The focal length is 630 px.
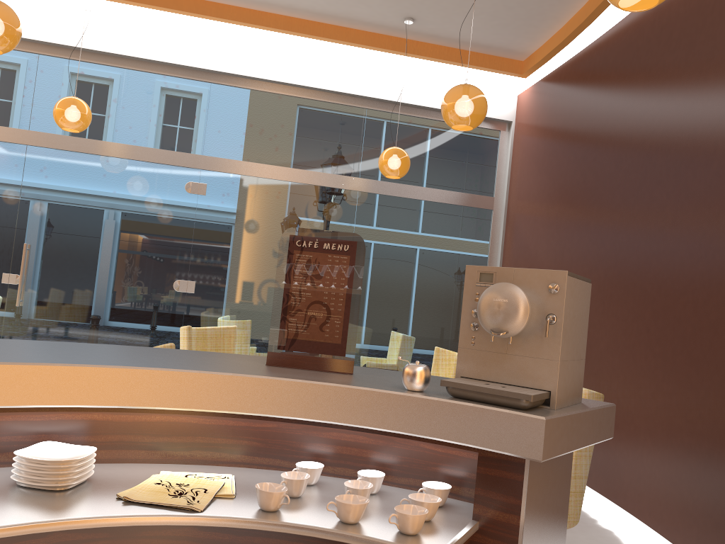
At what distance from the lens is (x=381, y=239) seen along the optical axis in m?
6.74

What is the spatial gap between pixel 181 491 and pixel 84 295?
521 centimetres

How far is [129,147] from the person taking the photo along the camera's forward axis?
6.24m

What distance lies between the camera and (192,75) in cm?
638

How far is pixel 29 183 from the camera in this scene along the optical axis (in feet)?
19.9

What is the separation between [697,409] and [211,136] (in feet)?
16.3

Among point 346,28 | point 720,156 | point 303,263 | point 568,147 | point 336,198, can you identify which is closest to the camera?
point 303,263

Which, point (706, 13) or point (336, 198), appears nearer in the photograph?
point (706, 13)

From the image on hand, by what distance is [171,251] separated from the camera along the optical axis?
20.7 ft

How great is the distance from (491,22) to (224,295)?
367 centimetres

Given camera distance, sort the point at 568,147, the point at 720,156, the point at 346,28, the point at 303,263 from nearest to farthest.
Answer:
the point at 303,263
the point at 720,156
the point at 568,147
the point at 346,28

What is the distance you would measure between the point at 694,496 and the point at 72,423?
10.9 feet

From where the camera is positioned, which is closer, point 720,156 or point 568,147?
point 720,156

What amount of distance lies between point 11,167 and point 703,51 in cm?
590

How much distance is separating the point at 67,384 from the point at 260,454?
56 centimetres

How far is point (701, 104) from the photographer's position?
385cm

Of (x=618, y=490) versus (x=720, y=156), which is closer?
(x=720, y=156)

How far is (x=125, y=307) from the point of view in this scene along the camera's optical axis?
6.20m

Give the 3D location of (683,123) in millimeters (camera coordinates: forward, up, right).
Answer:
(4047, 956, 2070)

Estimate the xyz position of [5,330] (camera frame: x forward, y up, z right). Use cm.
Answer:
(597, -56, -340)

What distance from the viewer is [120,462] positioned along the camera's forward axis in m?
1.67

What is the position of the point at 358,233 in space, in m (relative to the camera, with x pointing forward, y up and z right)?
(6.69, 0.41, -0.04)

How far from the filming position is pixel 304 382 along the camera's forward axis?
5.22 ft
